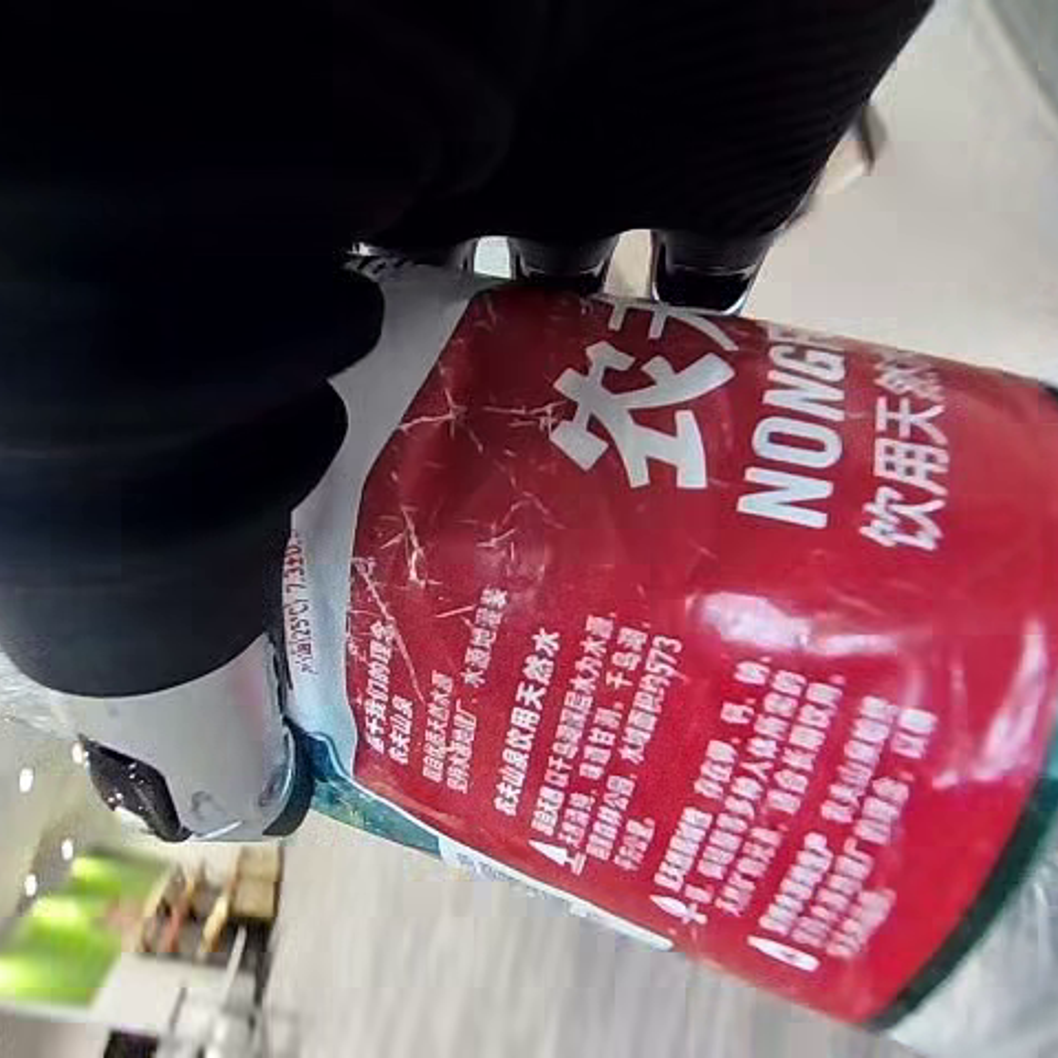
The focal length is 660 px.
> Before I pick it up, is the red label at column 721, row 594 wider than 9 centimetres?
no
